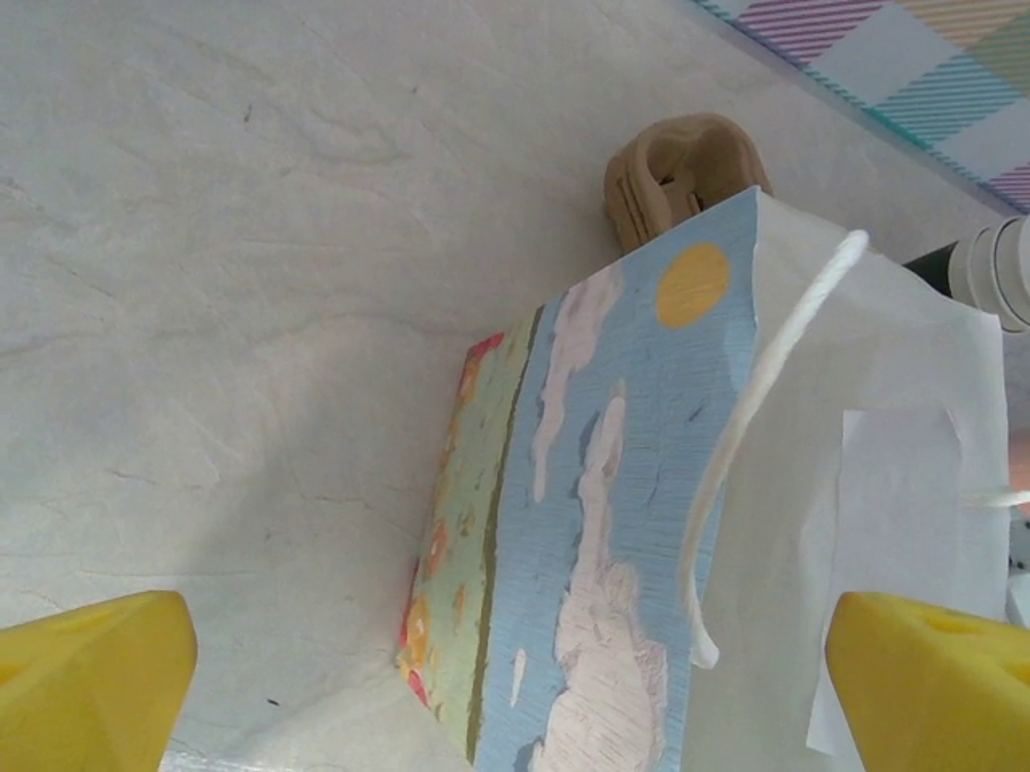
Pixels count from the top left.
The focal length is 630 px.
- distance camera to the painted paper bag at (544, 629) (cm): 22
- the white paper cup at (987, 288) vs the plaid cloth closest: white paper cup
